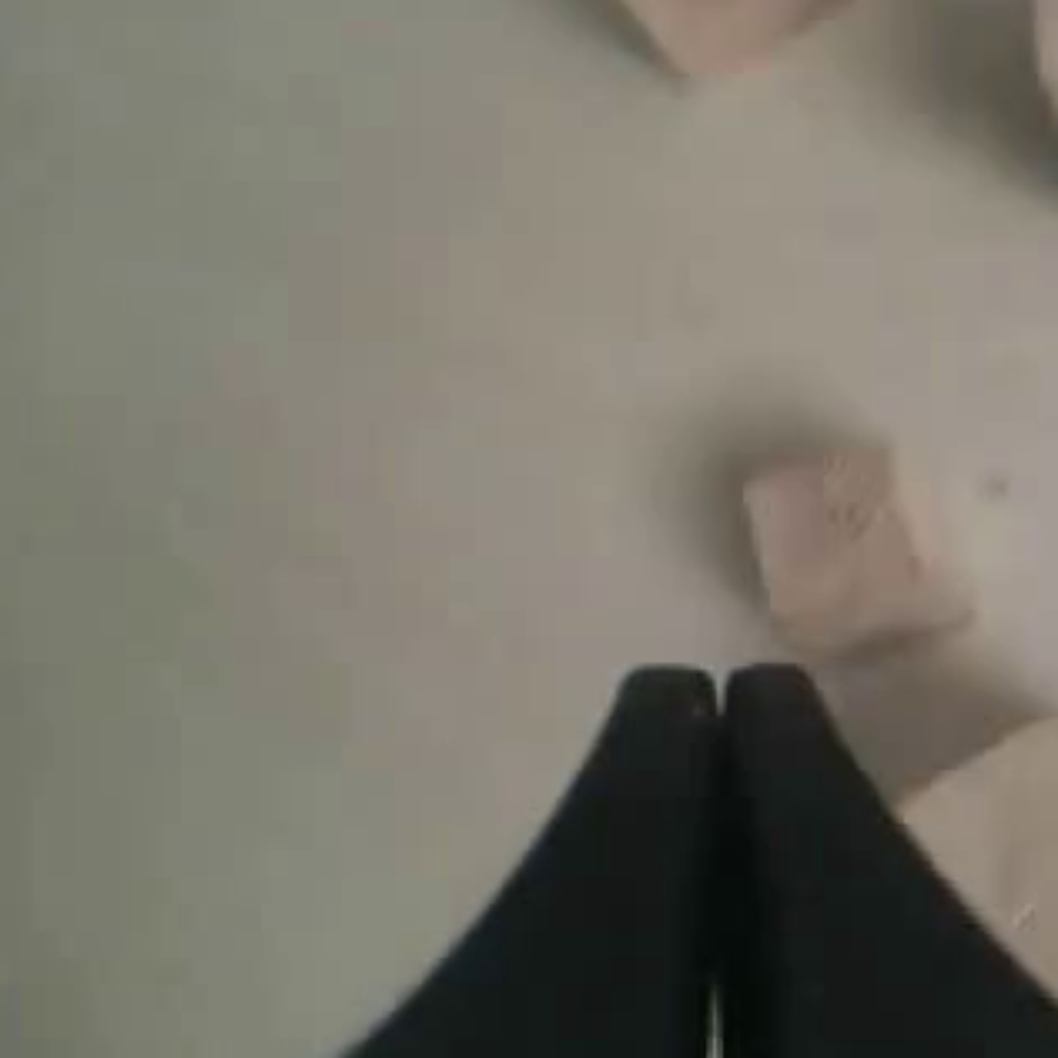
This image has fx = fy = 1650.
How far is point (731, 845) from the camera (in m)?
0.10
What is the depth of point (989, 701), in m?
0.40
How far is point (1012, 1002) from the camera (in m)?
0.08
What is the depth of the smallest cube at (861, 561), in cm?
40.0
